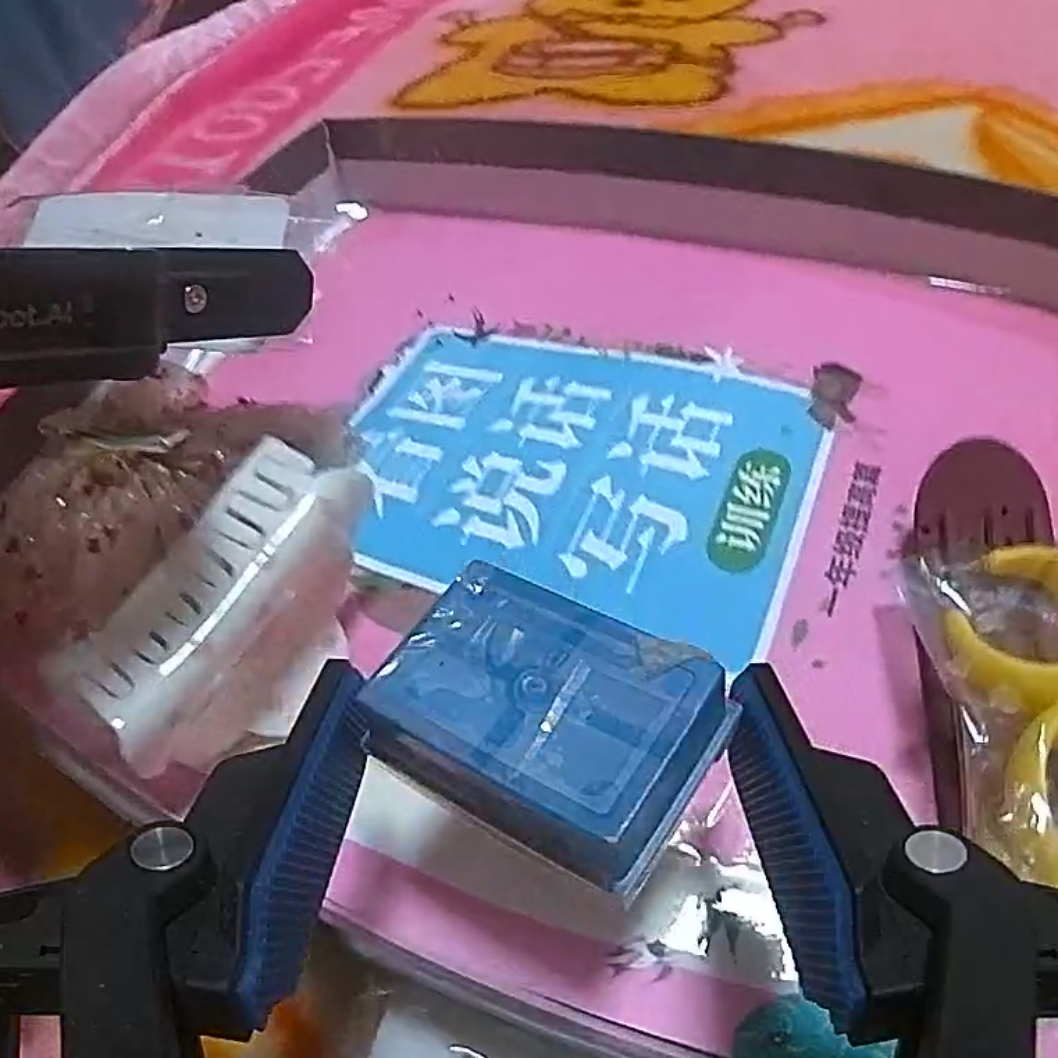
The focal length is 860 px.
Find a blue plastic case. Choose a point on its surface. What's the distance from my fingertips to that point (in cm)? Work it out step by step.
Where the fingertips would meet: pixel (553, 707), depth ≈ 12.9 cm
Blue plastic case: pixel (573, 729), depth ≈ 9.8 cm
Ahead = object depth − fingertip depth = 9.8 − 12.9 = -3.1 cm
Right of the fingertips ≈ 0.2 cm
Down from the fingertips ≈ -0.6 cm
Distance = √(ahead² + right² + down²) = √((-3.1)² + 0.2² + (-0.6)²) = 3.2 cm
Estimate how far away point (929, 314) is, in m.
0.227
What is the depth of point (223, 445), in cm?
19.4
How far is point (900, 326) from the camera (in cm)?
22.6
